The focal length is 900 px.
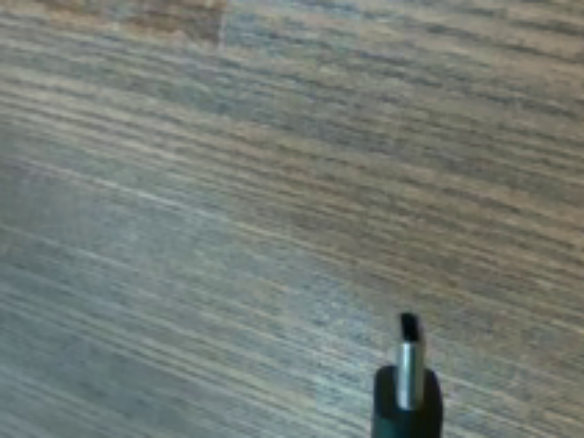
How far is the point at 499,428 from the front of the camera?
12.7cm

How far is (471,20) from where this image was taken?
108mm

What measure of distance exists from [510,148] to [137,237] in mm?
68

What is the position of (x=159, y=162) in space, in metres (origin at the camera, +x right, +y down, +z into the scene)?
(-0.020, -0.009, 0.144)

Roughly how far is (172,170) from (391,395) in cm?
6.6

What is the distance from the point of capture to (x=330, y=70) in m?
0.12

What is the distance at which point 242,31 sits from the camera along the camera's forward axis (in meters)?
0.13

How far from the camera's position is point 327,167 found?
0.13 metres

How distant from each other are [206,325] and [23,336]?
0.155 ft

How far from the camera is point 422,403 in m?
0.09

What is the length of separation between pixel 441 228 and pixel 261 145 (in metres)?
0.03

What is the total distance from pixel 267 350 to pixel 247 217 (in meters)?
0.02

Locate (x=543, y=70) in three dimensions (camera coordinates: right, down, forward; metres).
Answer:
(0.030, -0.018, 0.105)

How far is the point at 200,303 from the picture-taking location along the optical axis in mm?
150

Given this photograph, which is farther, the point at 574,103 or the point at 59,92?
the point at 59,92

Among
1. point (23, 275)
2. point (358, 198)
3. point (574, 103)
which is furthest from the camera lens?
point (23, 275)

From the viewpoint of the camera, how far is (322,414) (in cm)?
14.4

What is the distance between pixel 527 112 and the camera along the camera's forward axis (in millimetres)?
108

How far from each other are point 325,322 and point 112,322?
4.6 centimetres

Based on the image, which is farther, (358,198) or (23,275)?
(23,275)

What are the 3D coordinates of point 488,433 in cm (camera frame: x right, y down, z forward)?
(2.9, 3.1, 12.8)

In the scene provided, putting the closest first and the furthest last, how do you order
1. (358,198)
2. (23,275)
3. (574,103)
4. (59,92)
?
1. (574,103)
2. (358,198)
3. (59,92)
4. (23,275)

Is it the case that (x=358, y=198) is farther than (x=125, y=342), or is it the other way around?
(x=125, y=342)
